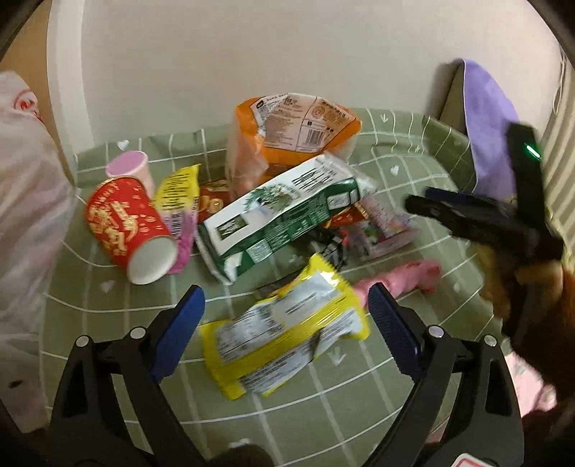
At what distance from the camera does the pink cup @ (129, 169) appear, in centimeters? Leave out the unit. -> 16.8
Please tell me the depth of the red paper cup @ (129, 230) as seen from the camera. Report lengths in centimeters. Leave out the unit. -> 12.9
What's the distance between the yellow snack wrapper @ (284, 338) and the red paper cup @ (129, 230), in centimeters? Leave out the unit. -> 13.3
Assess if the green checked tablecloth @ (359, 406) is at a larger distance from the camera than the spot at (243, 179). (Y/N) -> N.
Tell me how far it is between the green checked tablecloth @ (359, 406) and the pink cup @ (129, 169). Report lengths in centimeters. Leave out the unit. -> 28.7
